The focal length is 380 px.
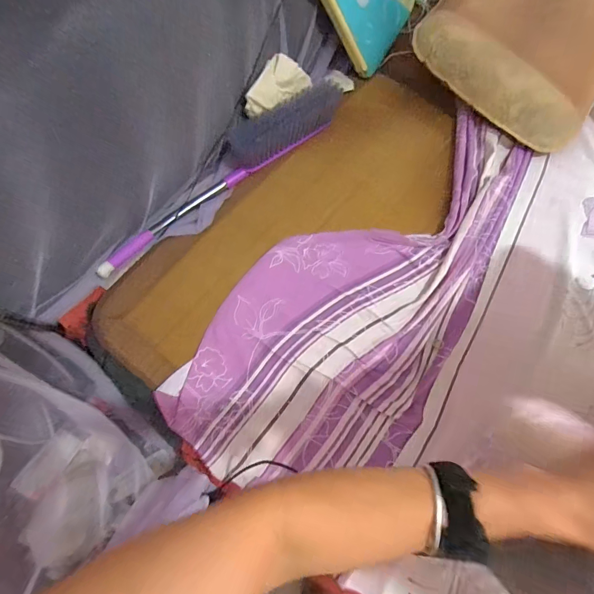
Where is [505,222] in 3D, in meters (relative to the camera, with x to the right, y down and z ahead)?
(0.453, -0.161, 0.819)

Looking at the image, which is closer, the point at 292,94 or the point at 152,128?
the point at 152,128

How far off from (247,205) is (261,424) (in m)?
0.44

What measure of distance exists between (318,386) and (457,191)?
1.680ft

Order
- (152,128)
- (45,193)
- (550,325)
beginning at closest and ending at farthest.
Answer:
(45,193)
(152,128)
(550,325)

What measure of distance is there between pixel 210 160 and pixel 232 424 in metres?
0.53

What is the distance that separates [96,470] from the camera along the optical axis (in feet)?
2.70

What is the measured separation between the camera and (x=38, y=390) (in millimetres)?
724

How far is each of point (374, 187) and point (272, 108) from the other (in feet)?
0.91

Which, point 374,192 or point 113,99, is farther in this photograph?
point 374,192

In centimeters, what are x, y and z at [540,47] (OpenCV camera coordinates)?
(51.2, -52.4, 79.1)

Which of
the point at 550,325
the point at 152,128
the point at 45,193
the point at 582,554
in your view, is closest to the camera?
the point at 582,554

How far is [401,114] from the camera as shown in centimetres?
88.8

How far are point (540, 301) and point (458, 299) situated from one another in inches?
6.50

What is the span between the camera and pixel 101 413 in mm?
804

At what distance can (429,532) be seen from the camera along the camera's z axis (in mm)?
266

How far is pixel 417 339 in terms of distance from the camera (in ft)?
2.48

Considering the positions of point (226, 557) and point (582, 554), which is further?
point (582, 554)

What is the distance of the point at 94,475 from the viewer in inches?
32.40

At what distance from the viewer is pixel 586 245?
0.79 m

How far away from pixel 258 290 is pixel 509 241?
1.782 feet

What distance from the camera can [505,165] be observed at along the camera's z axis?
83.2 centimetres

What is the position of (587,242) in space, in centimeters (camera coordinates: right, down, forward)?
(61.1, -11.5, 79.3)
